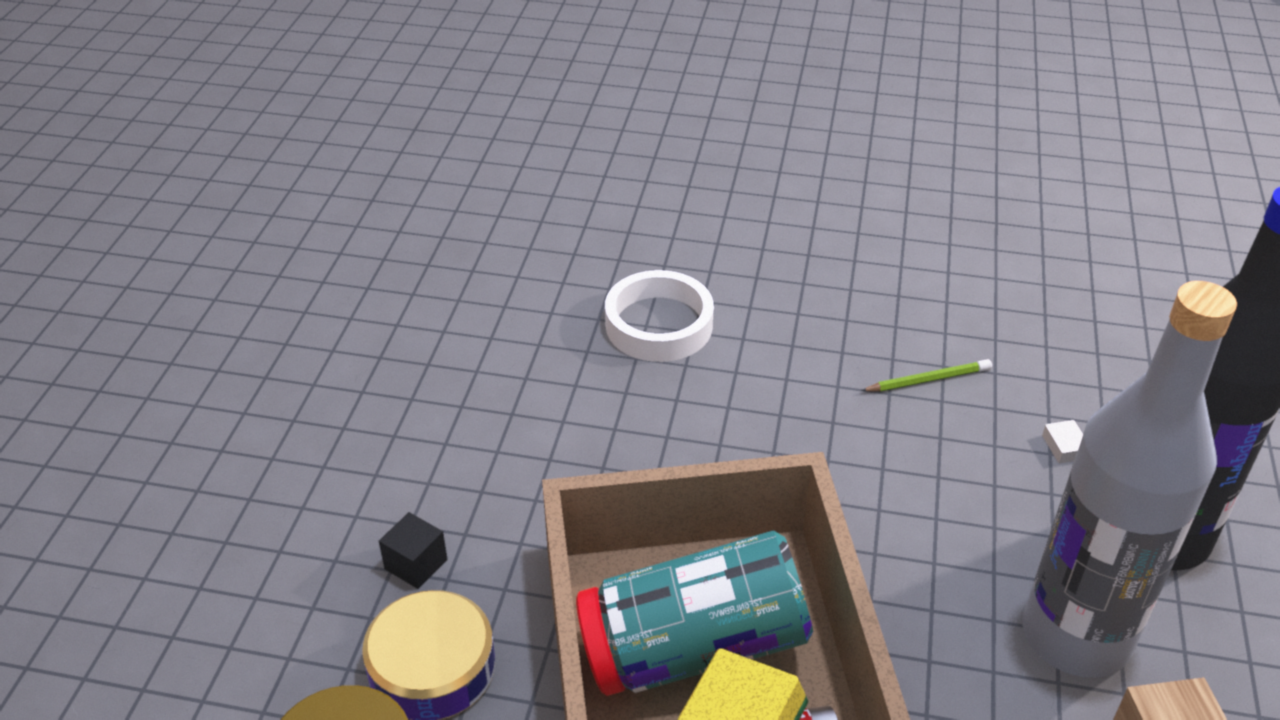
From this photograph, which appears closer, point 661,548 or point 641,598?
point 641,598

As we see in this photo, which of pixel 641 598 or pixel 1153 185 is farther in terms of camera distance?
pixel 1153 185

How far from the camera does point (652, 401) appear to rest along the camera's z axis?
106.8 centimetres

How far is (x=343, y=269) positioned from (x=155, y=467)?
267 mm

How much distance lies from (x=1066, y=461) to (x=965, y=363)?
0.13 m

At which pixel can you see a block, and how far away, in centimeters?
(1063, 440), 101.9 centimeters

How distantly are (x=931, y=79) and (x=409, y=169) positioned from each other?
0.58 meters

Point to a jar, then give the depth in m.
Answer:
[693,614], 0.812 m

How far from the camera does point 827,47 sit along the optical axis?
1491mm

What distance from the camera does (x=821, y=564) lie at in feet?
2.99

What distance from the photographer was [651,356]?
110.0cm

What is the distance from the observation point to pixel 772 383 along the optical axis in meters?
1.08

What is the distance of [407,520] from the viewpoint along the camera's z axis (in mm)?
933

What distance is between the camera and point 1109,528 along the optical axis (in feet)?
2.56

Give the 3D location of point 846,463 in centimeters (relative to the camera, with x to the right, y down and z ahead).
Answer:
(16.2, 8.1, 101.8)

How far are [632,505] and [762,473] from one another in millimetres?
94

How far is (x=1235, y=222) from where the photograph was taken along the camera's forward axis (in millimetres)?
1247

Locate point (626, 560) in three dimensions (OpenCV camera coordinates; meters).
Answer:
(-0.010, 0.145, 0.944)

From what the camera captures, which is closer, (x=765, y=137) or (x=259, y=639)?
(x=259, y=639)
